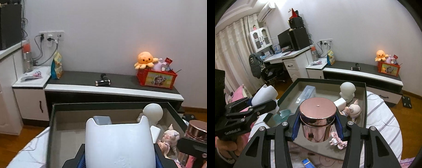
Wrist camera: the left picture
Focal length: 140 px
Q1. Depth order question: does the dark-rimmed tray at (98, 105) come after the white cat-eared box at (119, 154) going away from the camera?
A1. Yes.

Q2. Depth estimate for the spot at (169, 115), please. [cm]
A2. Somewhere near 31.4 centimeters.

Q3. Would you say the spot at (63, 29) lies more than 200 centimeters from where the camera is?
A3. No.

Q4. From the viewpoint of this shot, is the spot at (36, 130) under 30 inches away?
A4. No.

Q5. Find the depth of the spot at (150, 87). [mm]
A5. Maybe 1172 millimeters.

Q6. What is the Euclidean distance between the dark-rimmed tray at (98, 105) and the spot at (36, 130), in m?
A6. I'd say 1.094 meters.

